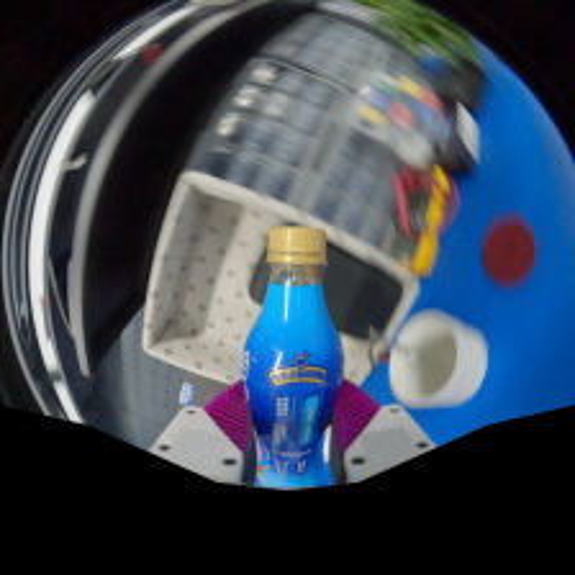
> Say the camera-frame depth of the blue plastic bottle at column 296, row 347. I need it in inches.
3.7 in
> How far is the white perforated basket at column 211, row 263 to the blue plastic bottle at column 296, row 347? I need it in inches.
10.2 in
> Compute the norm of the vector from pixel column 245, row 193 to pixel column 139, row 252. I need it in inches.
11.8 in
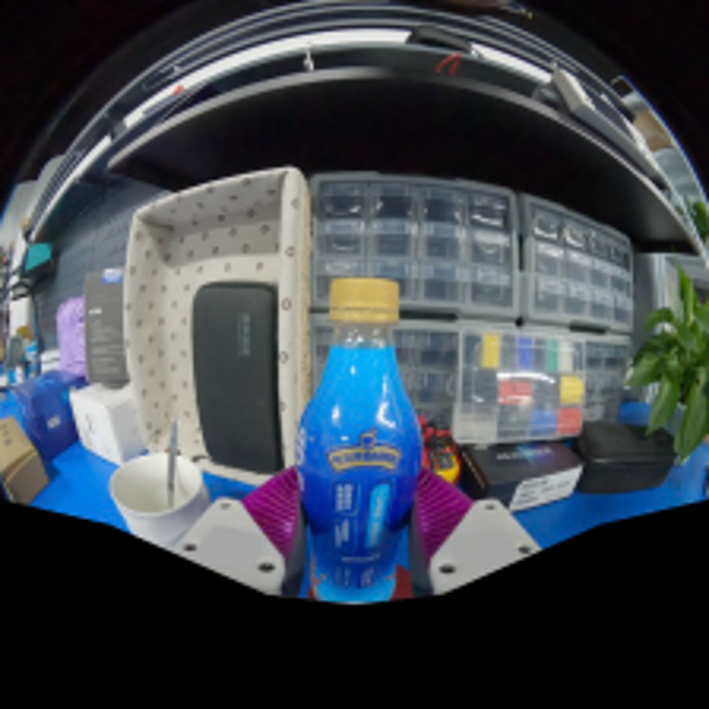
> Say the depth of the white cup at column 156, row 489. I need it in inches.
6.5 in
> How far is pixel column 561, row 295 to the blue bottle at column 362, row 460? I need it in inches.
14.9 in
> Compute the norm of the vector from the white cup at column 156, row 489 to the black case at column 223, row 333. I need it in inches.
6.6 in
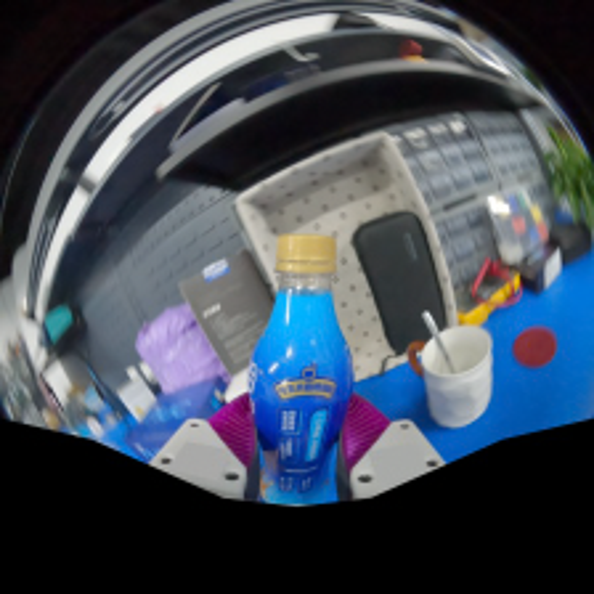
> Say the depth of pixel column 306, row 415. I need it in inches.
3.7 in
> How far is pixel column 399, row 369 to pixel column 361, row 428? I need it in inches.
11.3 in
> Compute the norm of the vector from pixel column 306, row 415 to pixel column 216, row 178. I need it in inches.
18.4 in
